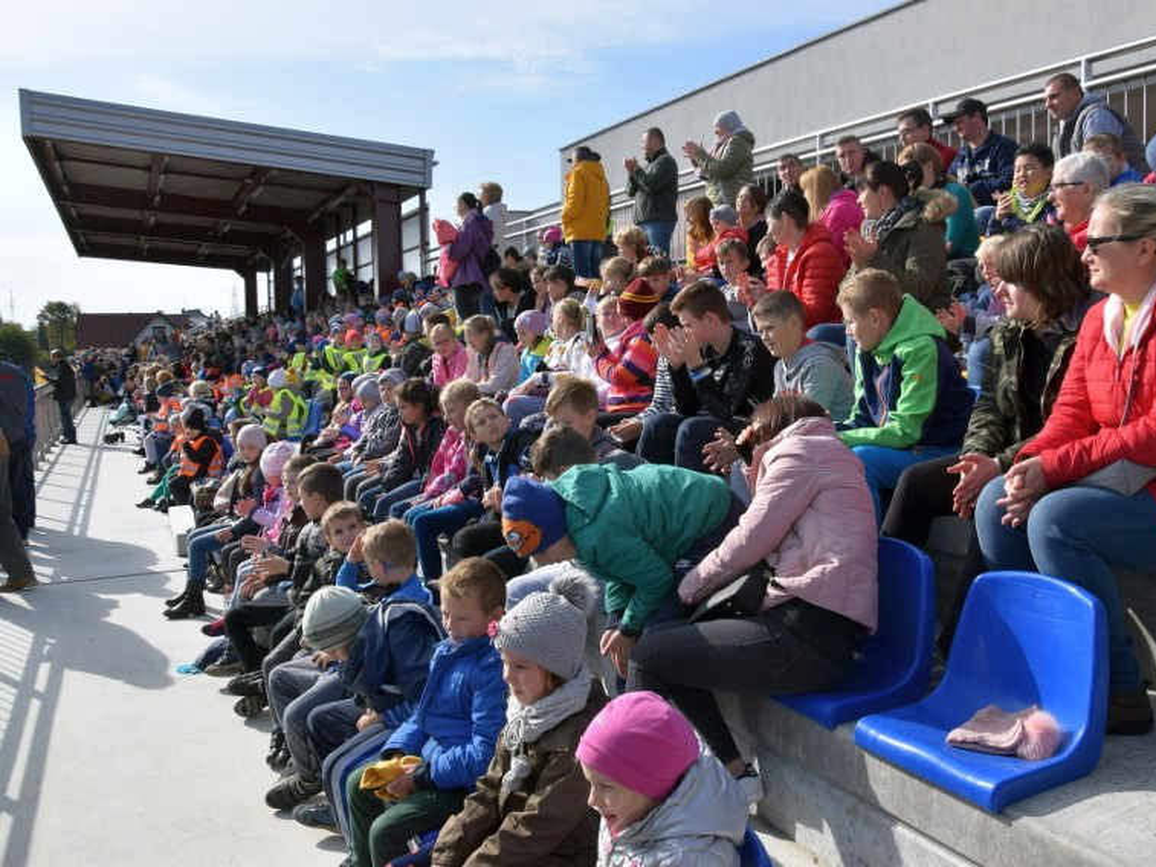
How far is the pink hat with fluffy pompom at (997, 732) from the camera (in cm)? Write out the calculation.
Endpoints: (951, 730), (1059, 748)
Actual span ≈ 28.0 cm
Span in the image = sqrt((1059 - 951)^2 + (748 - 730)^2) = 109 px
Focal length ≈ 1030 px
Distance from the camera = focal length * actual span / span in the image = 1030 * 28.0 / 109 = 264.6 cm
